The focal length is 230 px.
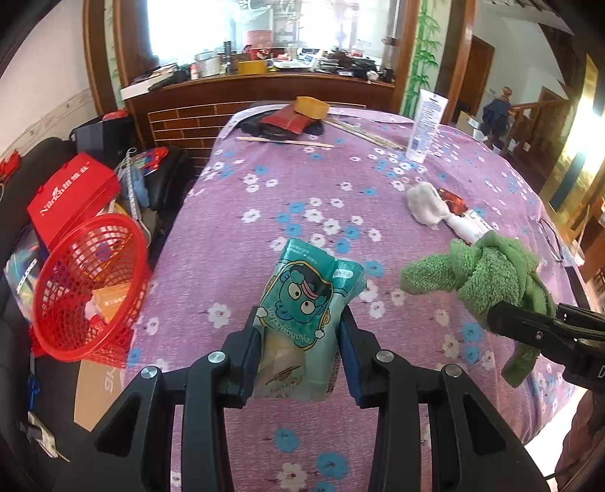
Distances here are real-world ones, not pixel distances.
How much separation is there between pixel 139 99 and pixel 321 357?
1234 mm

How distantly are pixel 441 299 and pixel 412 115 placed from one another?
1.045 metres

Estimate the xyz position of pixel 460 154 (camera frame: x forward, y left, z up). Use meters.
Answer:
(0.512, -0.461, 0.282)

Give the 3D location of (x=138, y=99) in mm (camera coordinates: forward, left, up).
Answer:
(706, 757, 711)

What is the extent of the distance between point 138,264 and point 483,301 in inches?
11.57

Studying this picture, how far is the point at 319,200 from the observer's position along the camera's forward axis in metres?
0.320

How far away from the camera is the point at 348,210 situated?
31.0 centimetres

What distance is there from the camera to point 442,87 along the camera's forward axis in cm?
69.6

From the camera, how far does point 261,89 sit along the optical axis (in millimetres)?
700

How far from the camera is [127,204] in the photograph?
2.130 feet

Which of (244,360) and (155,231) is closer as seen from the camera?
(244,360)

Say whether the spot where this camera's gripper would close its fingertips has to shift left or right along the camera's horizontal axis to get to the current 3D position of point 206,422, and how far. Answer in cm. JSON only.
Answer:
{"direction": "left", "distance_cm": 2.6}

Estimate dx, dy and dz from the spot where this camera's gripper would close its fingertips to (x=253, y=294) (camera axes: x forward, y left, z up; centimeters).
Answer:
(9.4, 4.7, -0.7)

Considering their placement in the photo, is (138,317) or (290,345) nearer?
(290,345)

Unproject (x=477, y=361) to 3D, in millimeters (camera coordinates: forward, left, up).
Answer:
(176, -189, -118)

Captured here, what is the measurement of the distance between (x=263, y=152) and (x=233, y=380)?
40.1 cm

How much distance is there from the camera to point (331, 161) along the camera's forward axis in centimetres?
39.0

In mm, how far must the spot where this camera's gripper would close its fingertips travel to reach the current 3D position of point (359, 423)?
118

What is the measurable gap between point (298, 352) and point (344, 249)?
7.10 inches

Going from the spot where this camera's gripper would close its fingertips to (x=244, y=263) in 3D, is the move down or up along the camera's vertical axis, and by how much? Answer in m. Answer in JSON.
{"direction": "up", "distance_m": 0.022}

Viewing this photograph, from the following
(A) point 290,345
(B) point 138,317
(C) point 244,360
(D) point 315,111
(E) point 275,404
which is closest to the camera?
(C) point 244,360

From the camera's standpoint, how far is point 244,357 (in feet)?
0.260

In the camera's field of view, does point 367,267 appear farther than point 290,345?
Yes

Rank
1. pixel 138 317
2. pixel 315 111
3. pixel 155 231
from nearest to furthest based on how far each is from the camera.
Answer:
1. pixel 138 317
2. pixel 315 111
3. pixel 155 231

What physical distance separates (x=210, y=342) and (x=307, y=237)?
0.521ft

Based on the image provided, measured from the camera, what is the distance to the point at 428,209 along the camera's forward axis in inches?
11.03

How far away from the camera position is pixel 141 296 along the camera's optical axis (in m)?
0.205
